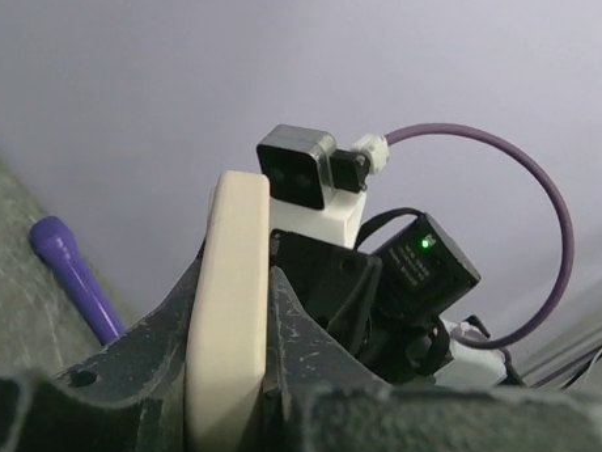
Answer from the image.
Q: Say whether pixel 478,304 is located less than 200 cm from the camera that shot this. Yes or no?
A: Yes
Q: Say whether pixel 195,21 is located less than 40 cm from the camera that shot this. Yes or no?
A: No
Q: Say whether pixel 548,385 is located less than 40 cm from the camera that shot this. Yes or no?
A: No
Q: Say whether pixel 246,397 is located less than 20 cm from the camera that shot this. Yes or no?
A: Yes
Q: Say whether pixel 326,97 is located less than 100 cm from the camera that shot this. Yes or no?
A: Yes
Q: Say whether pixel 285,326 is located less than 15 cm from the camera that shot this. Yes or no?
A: Yes
